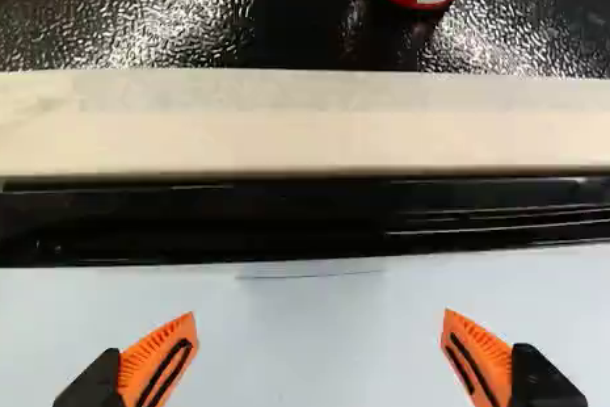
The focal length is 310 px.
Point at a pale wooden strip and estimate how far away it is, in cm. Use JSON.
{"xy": [89, 122], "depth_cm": 13.8}
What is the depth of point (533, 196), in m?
0.168
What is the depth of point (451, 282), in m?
0.988
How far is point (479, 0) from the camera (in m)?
0.170
